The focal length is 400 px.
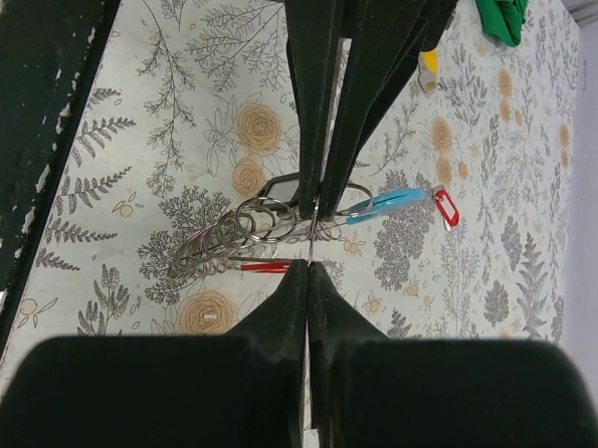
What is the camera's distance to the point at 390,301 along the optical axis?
0.380 metres

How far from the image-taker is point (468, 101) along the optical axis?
18.70 inches

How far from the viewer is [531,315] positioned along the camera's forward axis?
1.794 ft

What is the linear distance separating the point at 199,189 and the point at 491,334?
0.409 meters

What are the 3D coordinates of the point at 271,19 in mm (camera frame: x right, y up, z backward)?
(-22, 164, -314)

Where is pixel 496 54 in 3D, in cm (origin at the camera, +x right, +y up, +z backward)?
(26.9, 23.1, -52.2)

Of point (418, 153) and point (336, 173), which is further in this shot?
point (418, 153)

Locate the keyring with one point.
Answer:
[387, 202]

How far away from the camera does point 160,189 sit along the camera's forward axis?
0.259 m

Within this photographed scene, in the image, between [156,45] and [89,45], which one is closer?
[89,45]

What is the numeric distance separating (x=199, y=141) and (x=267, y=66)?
0.087 meters

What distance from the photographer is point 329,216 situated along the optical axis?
13.8 centimetres

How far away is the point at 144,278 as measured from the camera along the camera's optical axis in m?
0.251

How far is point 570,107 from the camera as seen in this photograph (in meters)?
0.666

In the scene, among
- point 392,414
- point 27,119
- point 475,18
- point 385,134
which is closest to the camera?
point 392,414

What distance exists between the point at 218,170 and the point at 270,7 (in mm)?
144

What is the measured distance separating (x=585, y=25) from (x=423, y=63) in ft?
1.779

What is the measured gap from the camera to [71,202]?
229 millimetres
